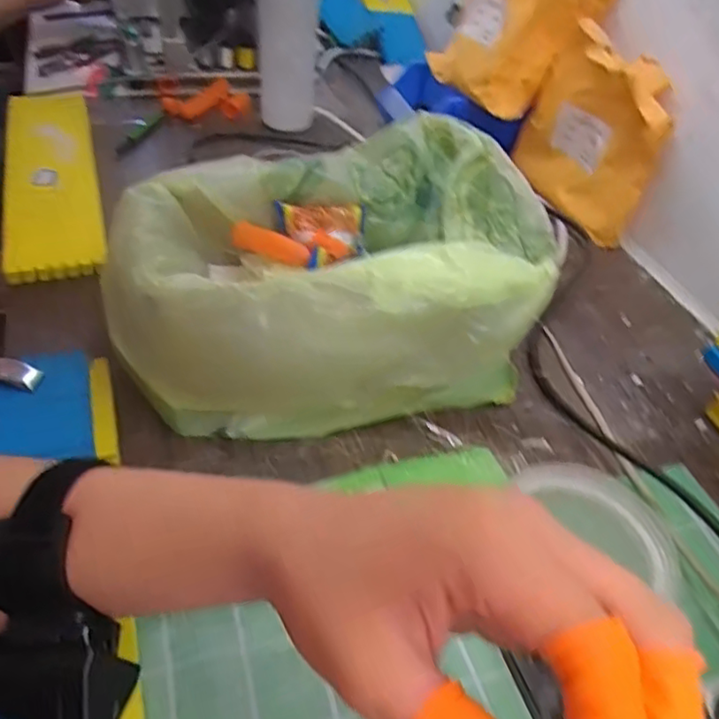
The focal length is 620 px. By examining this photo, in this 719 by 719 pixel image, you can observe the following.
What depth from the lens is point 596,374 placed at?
1.680 feet

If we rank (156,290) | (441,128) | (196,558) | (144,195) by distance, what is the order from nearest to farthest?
(196,558)
(156,290)
(144,195)
(441,128)

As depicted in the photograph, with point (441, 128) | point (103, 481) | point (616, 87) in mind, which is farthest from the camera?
point (616, 87)

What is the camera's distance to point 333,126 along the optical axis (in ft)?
2.540

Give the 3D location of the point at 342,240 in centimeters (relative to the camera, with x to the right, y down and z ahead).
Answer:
(-1.3, -9.1, 47.2)

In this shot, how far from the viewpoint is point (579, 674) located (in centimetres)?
15.1

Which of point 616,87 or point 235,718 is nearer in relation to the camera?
point 235,718

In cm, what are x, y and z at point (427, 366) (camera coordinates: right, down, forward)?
(4.7, 0.5, 42.5)

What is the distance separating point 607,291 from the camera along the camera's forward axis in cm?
60.0

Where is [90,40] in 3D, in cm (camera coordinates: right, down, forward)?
(-41.2, -49.0, 94.0)

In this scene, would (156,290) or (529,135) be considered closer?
(156,290)

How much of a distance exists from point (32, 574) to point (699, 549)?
0.393 m

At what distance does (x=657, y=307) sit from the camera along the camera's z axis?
586 mm

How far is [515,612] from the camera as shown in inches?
6.35

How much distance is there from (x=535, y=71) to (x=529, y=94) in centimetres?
4.0

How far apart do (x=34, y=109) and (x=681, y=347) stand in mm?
747

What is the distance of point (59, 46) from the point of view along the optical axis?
905 millimetres

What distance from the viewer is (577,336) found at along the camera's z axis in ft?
1.790

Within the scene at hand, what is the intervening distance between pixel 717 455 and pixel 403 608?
0.384 m

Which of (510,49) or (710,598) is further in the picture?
(510,49)

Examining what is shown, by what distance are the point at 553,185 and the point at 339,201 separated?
0.322m

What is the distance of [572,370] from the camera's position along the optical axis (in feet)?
1.672

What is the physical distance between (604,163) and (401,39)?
583 mm
